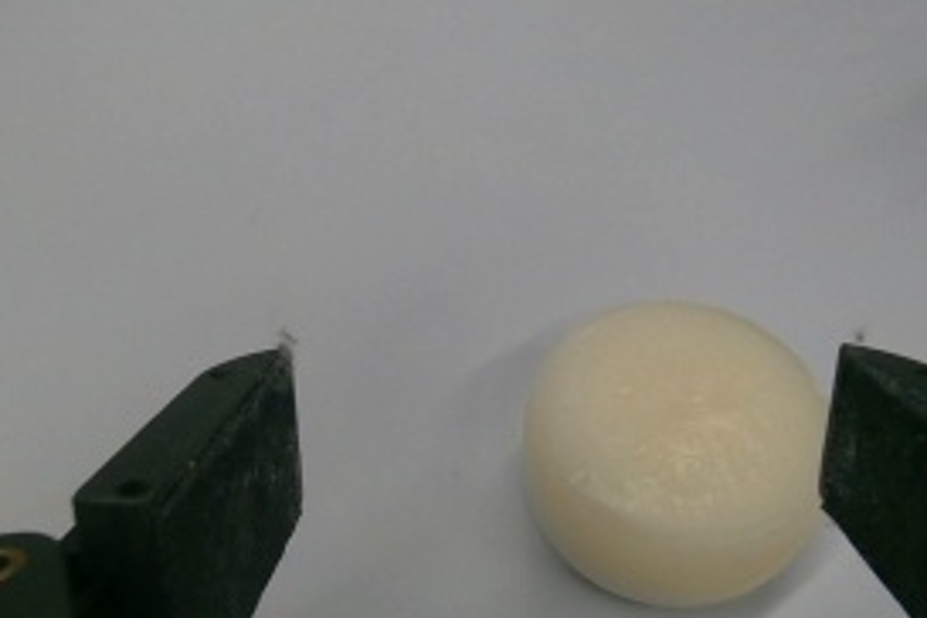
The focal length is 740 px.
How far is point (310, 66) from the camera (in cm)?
28.7
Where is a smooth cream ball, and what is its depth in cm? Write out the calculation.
Location: (677, 405)
Edge pixels: (675, 303), (675, 606)
Apparent span = 606 - 303 = 303 px
Physical span ~ 6.5 cm
Distance from the camera = focal length * physical span / apparent span = 740 * 6.5 / 303 = 15.9 cm
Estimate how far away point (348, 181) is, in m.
0.247
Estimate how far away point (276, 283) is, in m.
0.220
